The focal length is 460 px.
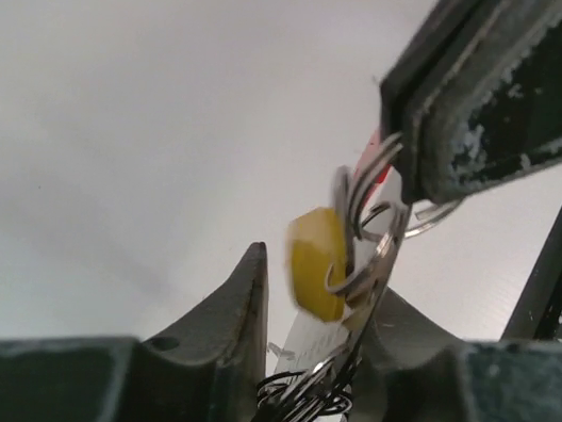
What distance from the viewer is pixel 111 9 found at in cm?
49.8

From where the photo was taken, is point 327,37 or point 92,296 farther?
point 327,37

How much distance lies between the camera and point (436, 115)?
4.8 centimetres

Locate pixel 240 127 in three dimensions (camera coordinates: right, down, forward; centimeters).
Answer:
(-3.8, -8.0, 44.2)

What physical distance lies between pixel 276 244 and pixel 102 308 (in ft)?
0.50

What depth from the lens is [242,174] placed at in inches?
16.73

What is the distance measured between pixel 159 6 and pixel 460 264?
1.334 ft

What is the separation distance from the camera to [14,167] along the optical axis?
0.44 m

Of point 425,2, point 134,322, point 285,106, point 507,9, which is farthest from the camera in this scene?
point 425,2

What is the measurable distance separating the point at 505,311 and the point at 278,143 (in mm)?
250

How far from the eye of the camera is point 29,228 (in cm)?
41.5

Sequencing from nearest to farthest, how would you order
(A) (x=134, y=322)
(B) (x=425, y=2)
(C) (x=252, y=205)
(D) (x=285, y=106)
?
1. (A) (x=134, y=322)
2. (C) (x=252, y=205)
3. (D) (x=285, y=106)
4. (B) (x=425, y=2)

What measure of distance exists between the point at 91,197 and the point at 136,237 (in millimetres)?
59

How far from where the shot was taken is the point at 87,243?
40.8 cm

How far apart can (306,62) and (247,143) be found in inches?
4.31

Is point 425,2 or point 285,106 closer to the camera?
point 285,106

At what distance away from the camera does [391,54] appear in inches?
18.32

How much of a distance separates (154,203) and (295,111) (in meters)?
0.16

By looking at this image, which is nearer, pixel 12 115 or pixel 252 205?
pixel 252 205

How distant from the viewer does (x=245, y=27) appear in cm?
48.4

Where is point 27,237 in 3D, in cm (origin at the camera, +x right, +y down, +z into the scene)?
(-22.0, 2.2, 41.2)

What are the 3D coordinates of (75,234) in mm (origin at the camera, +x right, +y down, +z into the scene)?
(-178, 21, 411)

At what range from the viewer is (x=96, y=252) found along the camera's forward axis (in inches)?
15.94
